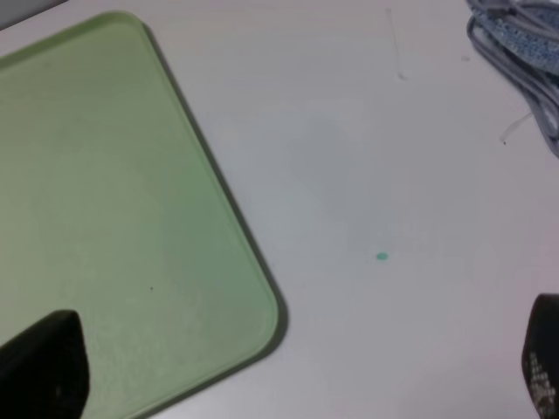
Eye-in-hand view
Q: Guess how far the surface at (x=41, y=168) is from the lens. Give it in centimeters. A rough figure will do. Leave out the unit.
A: 48
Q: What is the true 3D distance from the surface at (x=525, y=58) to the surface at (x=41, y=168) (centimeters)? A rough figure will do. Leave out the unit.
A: 42
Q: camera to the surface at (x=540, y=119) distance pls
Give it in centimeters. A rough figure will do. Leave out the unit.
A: 43
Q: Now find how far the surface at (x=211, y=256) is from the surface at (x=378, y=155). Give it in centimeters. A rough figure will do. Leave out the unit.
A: 16
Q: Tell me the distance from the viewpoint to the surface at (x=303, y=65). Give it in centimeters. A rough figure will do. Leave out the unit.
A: 50
